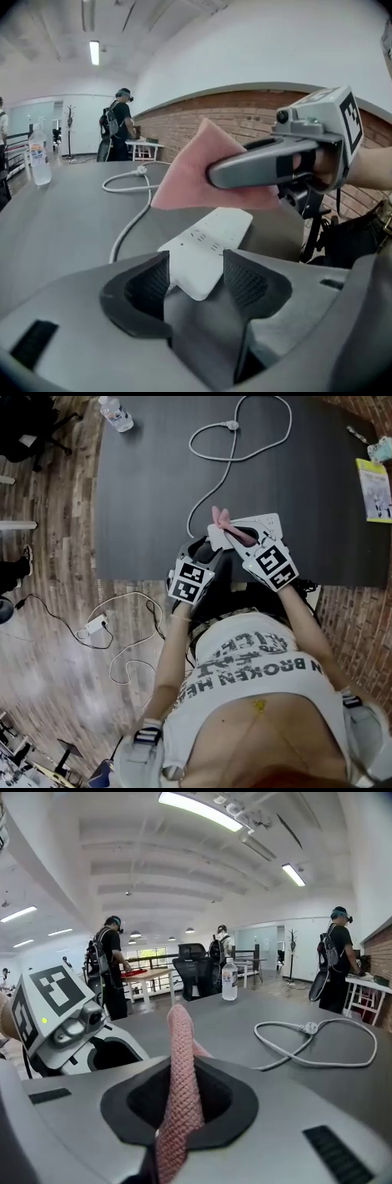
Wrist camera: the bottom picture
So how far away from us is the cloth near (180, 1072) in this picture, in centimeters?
7.5 cm

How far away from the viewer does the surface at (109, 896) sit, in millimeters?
3160 mm

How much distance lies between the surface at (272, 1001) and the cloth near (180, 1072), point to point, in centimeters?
61.0 cm

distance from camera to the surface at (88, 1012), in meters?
0.113 m

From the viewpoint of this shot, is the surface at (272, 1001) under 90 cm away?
yep

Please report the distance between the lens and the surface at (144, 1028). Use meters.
0.397 m

